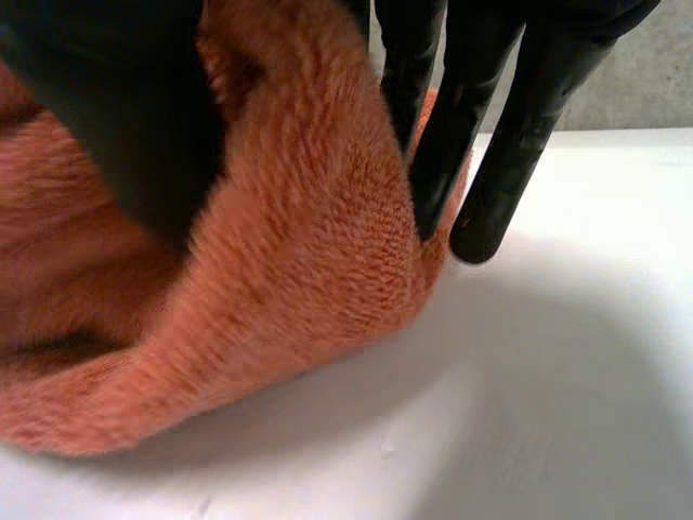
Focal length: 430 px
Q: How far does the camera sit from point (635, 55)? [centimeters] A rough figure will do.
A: 50
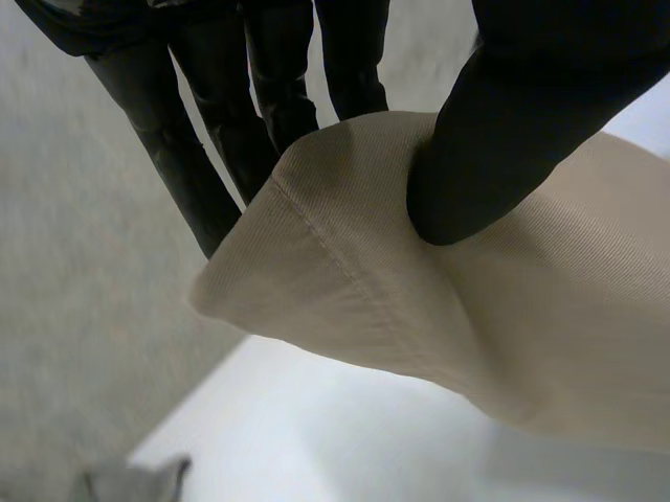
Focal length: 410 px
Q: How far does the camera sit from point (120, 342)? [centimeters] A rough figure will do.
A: 60
